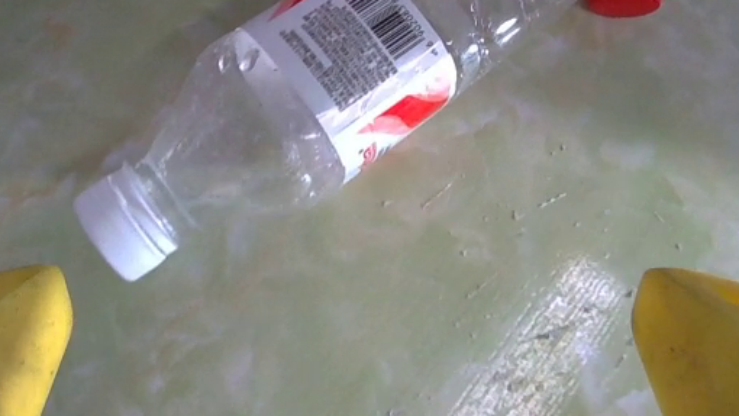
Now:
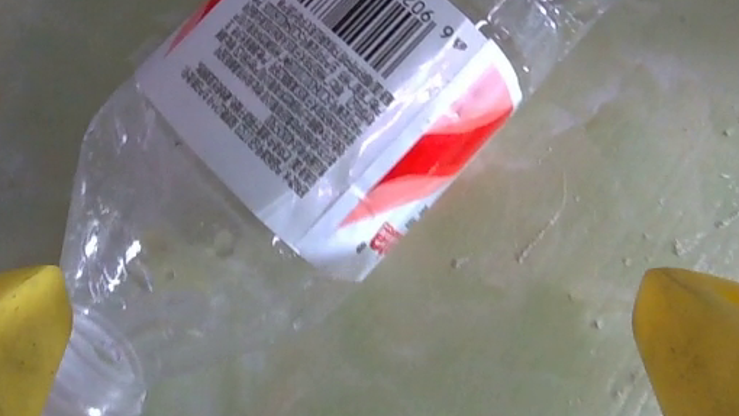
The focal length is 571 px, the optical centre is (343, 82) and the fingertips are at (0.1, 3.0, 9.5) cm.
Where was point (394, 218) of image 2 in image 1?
[379, 141]
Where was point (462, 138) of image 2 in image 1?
[424, 104]
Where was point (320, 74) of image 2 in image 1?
[361, 50]
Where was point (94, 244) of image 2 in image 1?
[186, 128]
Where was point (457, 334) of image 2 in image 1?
[377, 247]
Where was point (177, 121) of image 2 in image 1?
[275, 57]
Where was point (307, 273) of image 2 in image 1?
[333, 156]
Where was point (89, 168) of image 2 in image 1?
[198, 78]
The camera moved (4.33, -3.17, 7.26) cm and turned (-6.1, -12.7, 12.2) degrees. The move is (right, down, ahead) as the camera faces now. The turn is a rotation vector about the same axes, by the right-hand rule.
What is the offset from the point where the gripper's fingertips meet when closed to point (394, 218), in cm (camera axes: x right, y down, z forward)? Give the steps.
Match in image 1: (379, 141)
Lens distortion: small
Without the rotation = (379, 141) rotated by (6.1, 12.7, -12.2) degrees = (514, 58)
Disparity in y = 58 - 218 = -160 px
Pixels from centre = 58 - 82 = -24 px
Depth = (focal length · move down - pixels from centre · move ahead) / disparity = (571 · (-3.17) - (-24) · 7.26) / (-160) = (-1810.07 - (-174.24)) / (-160) = -1635.83 / (-160) = 10.2 cm
Right of the camera = (x - centre x) · depth / focal length = (394 - 343) · 10.2 / 571 = 0.9 cm
Down from the camera = (y - centre y) · depth / focal length = (218 - 82) · 10.2 / 571 = 2.4 cm
Offset = (right, down, depth) - fingertips = (0.9, 2.4, 10.2) - (0.1, 3.0, 9.5) = (0.8, -0.6, 0.7) cm
Would the fingertips close on that exact spot? maybe
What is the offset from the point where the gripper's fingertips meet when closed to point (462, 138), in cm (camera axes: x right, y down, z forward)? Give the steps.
Match in image 1: (424, 104)
Lens distortion: small
Without the rotation = (424, 104) rotated by (6.1, 12.7, -12.2) degrees = (556, 10)
Disparity in y = 10 - 138 = -128 px
Pixels from centre = 10 - 82 = -72 px
Depth = (focal length · move down - pixels from centre · move ahead) / disparity = (571 · (-3.17) - (-72) · 7.26) / (-128) = (-1810.07 - (-522.72)) / (-128) = -1287.35 / (-128) = 10.1 cm
Right of the camera = (x - centre x) · depth / focal length = (462 - 343) · 10.1 / 571 = 2.1 cm
Down from the camera = (y - centre y) · depth / focal length = (138 - 82) · 10.1 / 571 = 1.0 cm
Offset = (right, down, depth) - fingertips = (2.1, 1.0, 10.1) - (0.1, 3.0, 9.5) = (2.0, -2.0, 0.6) cm
Would the fingertips close on that exact spot? no
